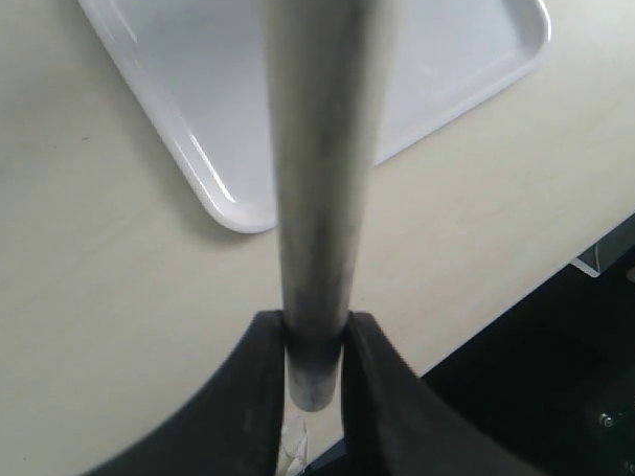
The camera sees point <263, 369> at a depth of 90 mm.
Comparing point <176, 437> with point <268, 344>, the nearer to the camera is point <176, 437>.
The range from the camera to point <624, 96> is 367 mm.
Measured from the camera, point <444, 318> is 357 mm away.
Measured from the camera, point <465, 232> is 354 mm away.
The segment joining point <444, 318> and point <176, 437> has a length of 307 mm.
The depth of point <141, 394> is 323 mm.
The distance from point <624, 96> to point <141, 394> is 383 mm.
